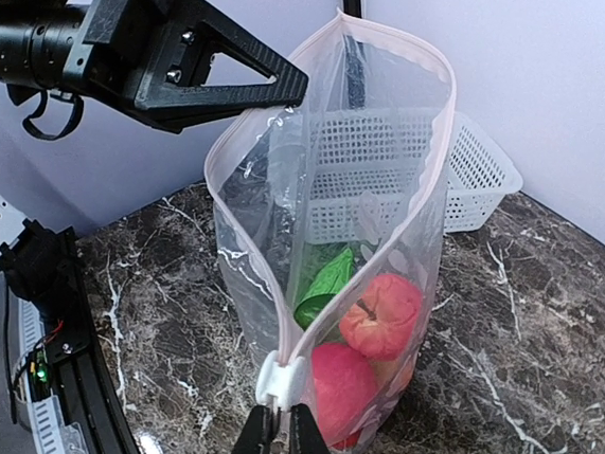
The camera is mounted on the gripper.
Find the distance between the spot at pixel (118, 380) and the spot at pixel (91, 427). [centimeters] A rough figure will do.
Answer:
That's roughly 7cm.
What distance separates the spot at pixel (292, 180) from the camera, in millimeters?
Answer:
About 188mm.
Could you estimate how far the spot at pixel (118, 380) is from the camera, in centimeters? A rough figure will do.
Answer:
Looks like 37cm.
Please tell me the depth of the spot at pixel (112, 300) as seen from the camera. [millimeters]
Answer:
Depth: 466mm.
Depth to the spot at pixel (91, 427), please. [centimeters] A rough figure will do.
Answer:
I'd say 32cm.
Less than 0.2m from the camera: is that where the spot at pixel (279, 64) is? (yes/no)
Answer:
Yes.
